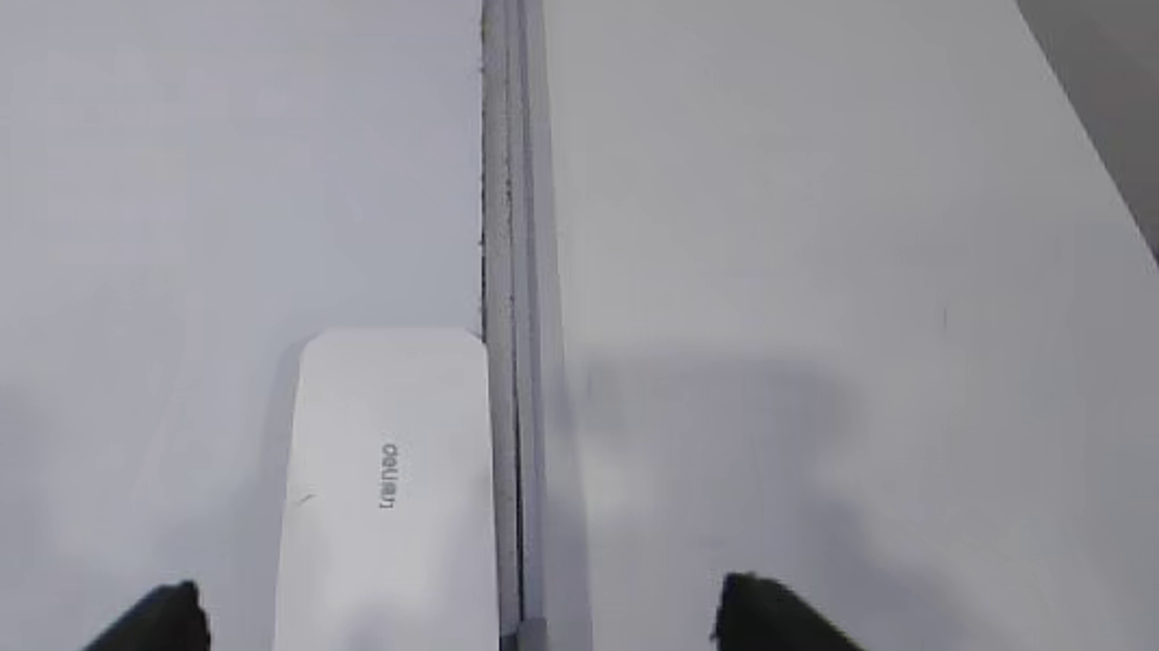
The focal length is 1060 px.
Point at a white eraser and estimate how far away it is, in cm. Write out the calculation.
Position in the image: (389, 517)
Endpoints: (281, 524), (495, 524)
Size in pixels = 495 − 281 = 214 px
Physical size ≈ 6.2 cm
Depth = focal length × physical size / size in pixels = 1060 × 6.2 / 214 = 30.7 cm
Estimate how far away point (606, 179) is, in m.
0.434
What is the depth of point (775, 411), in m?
0.367
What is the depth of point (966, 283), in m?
0.404
